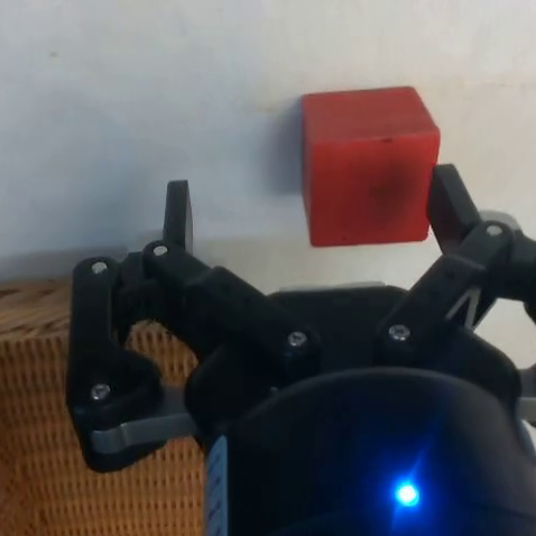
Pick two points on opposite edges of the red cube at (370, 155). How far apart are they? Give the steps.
Physical span ≈ 6.6 cm
Opposite edges: (367, 89), (375, 243)
Span in the image = √((375 − 367)² + (243 − 89)²) = 154 px
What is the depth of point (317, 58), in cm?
28.9
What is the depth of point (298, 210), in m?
0.334
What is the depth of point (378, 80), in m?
0.295
